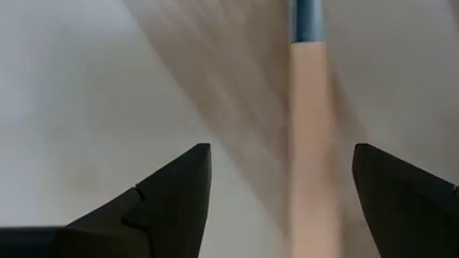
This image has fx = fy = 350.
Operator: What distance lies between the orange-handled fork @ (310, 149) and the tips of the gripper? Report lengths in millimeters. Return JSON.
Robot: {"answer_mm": 10}
